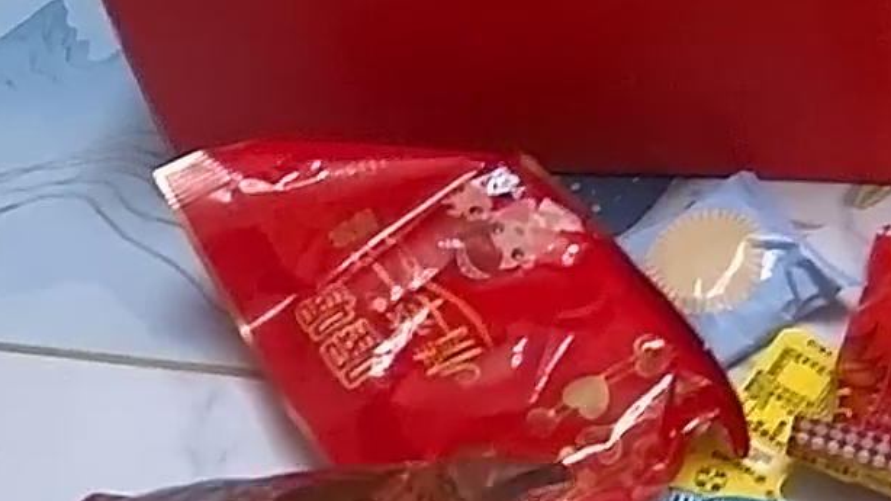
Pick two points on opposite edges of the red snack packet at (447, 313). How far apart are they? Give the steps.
Actual size ≈ 10.2 cm
Edge pixels: (289, 407), (591, 229)
Size in pixels = sqrt((591 - 289)^2 + (407 - 229)^2) = 351 px
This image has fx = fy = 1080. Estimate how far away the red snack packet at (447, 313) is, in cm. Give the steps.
Depth = focal length * actual size / size in pixels = 1080 * 10.2 / 351 = 31.4 cm
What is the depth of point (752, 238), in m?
0.298
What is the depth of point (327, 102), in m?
0.366
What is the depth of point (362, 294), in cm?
31.8
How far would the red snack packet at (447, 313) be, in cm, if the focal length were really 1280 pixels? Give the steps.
Depth = focal length * actual size / size in pixels = 1280 * 10.2 / 351 = 37.2 cm
